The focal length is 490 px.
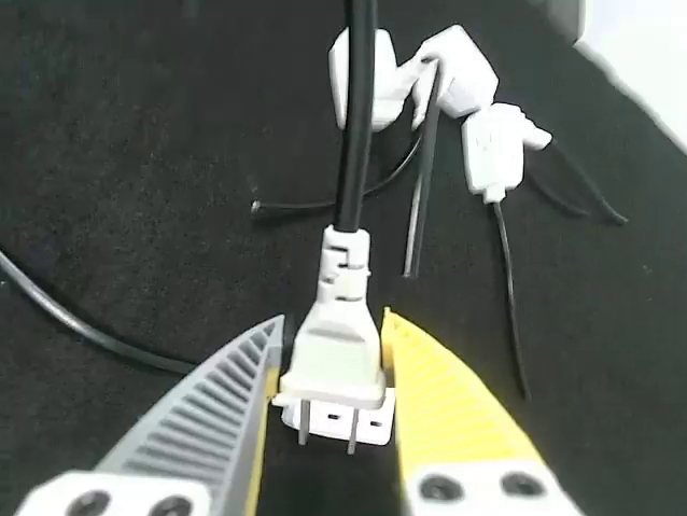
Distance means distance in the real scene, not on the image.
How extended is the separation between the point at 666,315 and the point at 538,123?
0.20 metres

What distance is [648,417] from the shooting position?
37.9 cm

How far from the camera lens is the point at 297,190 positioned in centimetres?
25.1

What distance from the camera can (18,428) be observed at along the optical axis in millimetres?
172

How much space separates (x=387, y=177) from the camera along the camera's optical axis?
283mm

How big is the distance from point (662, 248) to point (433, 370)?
1.387ft

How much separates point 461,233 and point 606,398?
0.17 metres

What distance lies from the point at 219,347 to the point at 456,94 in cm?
20.5

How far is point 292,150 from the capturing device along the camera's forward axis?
0.831ft

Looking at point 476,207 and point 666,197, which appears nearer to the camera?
point 476,207

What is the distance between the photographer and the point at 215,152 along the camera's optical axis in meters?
0.23

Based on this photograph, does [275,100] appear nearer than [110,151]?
No

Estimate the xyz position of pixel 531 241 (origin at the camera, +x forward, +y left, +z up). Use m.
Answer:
(0.342, -0.130, 0.011)

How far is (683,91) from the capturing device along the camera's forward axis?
0.86 metres

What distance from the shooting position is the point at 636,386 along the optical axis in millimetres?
378

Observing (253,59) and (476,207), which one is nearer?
(253,59)

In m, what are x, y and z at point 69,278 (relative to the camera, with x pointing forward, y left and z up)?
(0.189, 0.107, -0.008)
